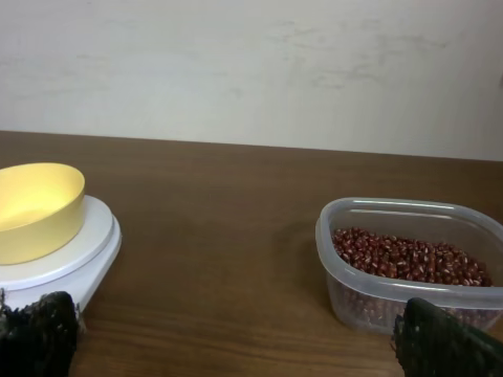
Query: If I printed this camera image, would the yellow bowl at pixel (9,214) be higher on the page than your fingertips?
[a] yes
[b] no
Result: a
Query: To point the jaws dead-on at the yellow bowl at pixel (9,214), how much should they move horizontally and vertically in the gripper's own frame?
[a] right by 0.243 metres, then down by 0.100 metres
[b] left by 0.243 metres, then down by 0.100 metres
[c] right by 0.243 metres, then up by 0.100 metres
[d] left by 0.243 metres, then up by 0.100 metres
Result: b
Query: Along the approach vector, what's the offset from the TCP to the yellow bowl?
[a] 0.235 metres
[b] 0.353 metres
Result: a
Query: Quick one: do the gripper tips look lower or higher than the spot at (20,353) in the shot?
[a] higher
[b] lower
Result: a
